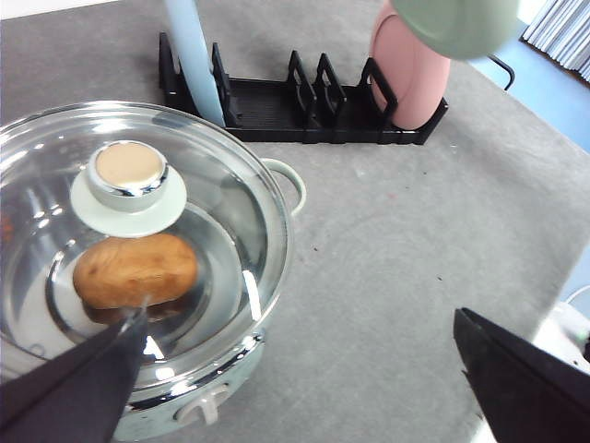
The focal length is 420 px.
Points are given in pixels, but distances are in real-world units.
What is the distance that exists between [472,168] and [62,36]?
0.665 m

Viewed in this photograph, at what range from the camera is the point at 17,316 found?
336 mm

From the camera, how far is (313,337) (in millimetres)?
444

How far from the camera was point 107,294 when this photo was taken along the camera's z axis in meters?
0.327

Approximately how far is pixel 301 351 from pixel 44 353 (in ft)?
0.745

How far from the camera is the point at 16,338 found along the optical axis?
0.319 meters

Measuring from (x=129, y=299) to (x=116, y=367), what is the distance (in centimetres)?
25.6

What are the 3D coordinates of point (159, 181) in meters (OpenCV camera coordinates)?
(-0.092, -0.025, 0.264)

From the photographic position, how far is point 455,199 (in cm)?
64.5

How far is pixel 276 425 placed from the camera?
0.382 meters

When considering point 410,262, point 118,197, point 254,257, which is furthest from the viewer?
point 410,262

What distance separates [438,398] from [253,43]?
62.8 cm

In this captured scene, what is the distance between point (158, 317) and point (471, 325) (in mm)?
327

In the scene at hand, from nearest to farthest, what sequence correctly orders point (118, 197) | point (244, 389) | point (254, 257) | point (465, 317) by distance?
point (465, 317) < point (118, 197) < point (254, 257) < point (244, 389)

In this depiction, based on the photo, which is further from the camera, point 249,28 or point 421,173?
point 249,28

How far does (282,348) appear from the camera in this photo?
42.8 cm

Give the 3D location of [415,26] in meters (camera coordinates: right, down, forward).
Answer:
(0.123, -0.221, 0.479)

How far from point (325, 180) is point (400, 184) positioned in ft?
0.395

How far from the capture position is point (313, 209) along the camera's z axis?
55.0 cm

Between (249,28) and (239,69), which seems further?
(249,28)

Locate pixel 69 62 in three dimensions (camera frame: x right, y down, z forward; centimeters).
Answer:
(-32.9, -22.0, 58.3)

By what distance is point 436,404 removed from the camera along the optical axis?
17.25 inches

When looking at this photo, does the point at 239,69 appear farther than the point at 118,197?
Yes
